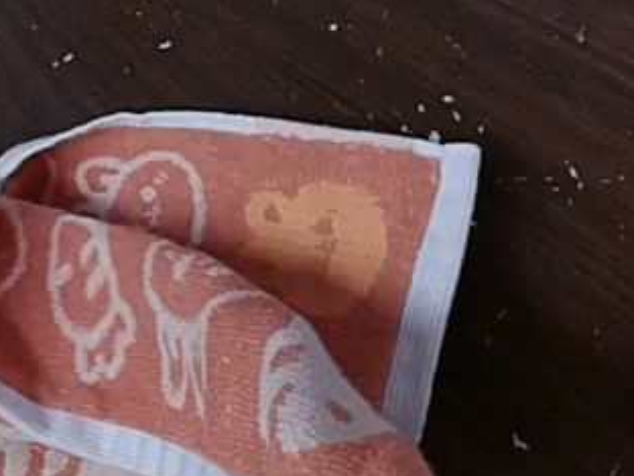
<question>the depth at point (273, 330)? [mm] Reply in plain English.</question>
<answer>Point (273, 330) sits 157 mm from the camera.</answer>
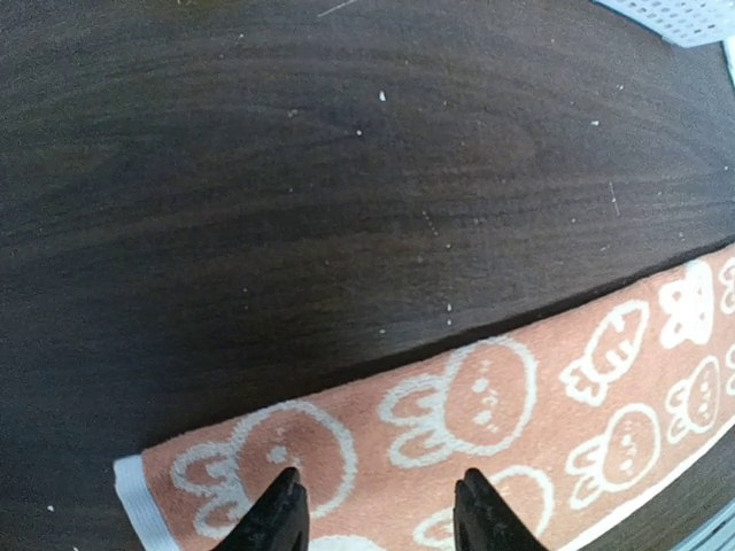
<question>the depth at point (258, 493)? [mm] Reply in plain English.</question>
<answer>Point (258, 493) sits 128 mm from the camera.</answer>
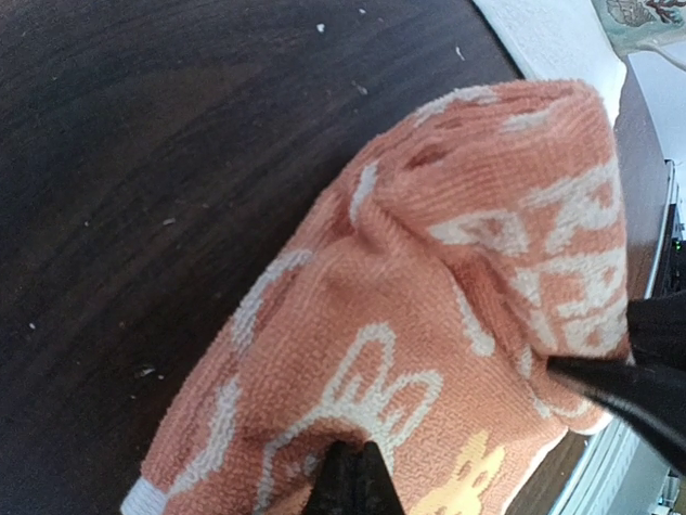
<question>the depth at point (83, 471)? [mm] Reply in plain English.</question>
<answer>Point (83, 471) sits 63 mm from the camera.</answer>
